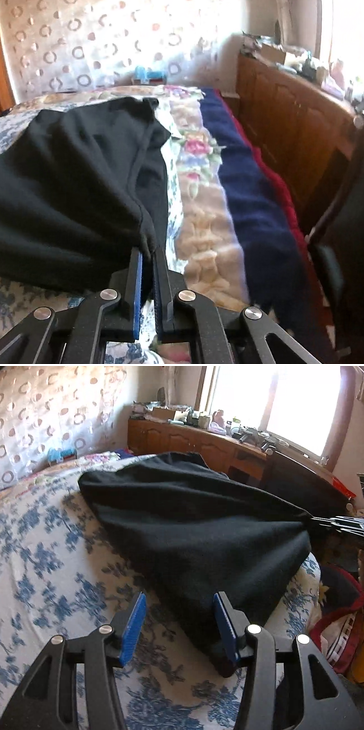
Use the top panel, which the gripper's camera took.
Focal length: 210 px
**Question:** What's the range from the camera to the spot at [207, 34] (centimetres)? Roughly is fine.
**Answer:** 169 cm

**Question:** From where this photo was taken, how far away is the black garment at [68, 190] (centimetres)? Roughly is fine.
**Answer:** 16 cm

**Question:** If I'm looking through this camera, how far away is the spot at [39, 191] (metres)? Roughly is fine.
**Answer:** 0.16 m

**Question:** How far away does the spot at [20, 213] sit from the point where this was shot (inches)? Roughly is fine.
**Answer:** 5 in

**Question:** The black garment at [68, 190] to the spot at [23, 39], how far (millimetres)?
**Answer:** 2435 mm

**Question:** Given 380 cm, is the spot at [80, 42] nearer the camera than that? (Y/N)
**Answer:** Y

